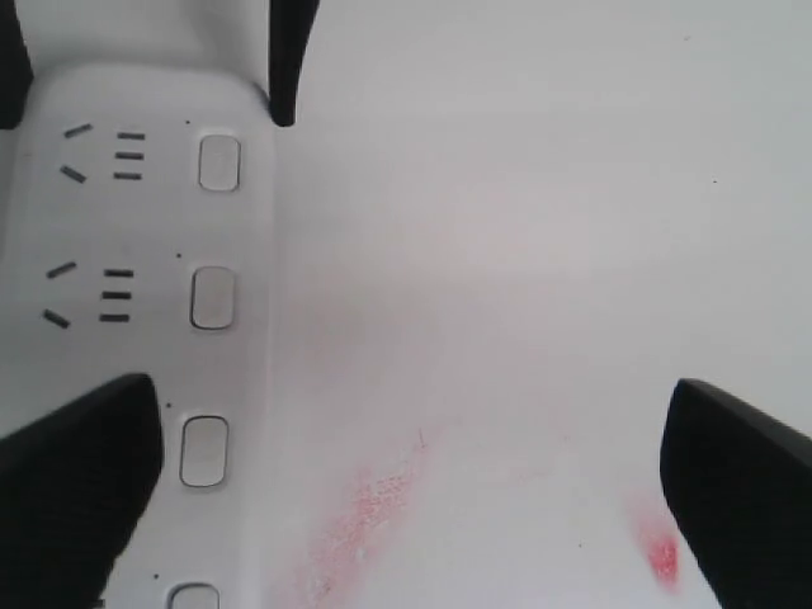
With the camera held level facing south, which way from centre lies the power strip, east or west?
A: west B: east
B: east
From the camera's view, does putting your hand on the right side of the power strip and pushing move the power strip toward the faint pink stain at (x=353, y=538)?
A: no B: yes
A: no
